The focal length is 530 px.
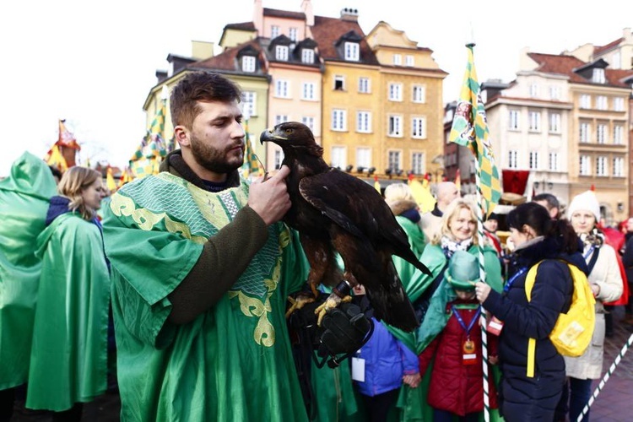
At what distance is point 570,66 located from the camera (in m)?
42.8

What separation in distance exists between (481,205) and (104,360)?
144 inches

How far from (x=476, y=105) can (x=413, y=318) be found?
309 centimetres

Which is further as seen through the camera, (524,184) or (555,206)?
(524,184)

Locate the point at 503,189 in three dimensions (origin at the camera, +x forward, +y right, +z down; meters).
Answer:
(14.45, 5.09, -0.59)

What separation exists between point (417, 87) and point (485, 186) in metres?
33.9

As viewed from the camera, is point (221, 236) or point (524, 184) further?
point (524, 184)

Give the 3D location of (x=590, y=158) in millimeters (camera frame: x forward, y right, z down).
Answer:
(40719, 21008, -4046)

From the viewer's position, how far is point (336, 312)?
6.57ft

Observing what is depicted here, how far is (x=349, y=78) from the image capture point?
1416 inches

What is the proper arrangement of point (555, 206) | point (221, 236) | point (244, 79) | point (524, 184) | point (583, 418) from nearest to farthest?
point (221, 236) < point (583, 418) < point (555, 206) < point (524, 184) < point (244, 79)

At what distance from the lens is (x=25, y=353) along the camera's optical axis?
490 centimetres

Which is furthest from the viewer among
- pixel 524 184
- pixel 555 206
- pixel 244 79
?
pixel 244 79

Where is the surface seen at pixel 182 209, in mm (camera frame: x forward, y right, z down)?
(2041, -514, -5)

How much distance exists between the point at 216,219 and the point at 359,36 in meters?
36.8

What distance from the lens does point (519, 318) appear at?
3646mm

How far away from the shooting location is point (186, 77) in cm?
224

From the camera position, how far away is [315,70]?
3525cm

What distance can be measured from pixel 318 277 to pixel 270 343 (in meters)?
0.32

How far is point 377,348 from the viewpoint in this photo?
4051mm

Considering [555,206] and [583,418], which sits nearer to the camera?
[583,418]

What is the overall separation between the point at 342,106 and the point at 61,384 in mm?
32439

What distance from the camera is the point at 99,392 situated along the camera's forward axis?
15.9 ft
